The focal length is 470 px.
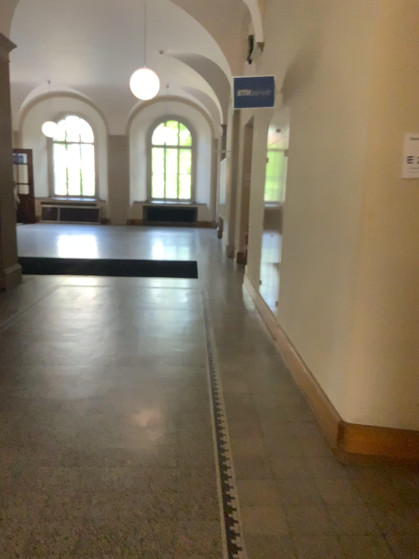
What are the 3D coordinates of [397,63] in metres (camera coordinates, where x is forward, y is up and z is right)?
(2.22, 0.99, 0.89)

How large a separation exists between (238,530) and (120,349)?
2.38 m

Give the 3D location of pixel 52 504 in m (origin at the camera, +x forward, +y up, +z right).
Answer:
(2.16, -1.06, -0.72)

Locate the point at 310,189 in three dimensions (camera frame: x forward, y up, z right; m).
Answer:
(3.44, 0.61, 0.74)

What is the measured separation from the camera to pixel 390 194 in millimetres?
2330

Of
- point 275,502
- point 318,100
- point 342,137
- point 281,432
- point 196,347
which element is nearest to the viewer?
point 275,502

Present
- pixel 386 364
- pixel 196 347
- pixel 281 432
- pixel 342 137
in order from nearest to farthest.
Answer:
1. pixel 386 364
2. pixel 342 137
3. pixel 281 432
4. pixel 196 347

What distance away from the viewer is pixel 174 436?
2.76 meters

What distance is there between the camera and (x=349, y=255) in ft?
8.14

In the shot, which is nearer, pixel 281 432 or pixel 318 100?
pixel 281 432

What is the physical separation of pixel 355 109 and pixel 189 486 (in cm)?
209

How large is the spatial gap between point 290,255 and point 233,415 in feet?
5.29

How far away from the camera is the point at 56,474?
2379 mm

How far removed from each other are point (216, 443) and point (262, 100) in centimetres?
338

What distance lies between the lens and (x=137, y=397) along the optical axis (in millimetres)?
3264

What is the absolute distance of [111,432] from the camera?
110 inches

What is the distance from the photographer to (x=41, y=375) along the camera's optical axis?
11.7 feet

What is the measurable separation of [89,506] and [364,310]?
1647 mm

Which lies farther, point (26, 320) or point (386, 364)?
point (26, 320)

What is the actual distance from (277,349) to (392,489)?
78.3 inches

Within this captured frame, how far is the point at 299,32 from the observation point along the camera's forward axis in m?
3.87

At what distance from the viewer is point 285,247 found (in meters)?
4.30

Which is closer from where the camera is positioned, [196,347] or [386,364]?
[386,364]
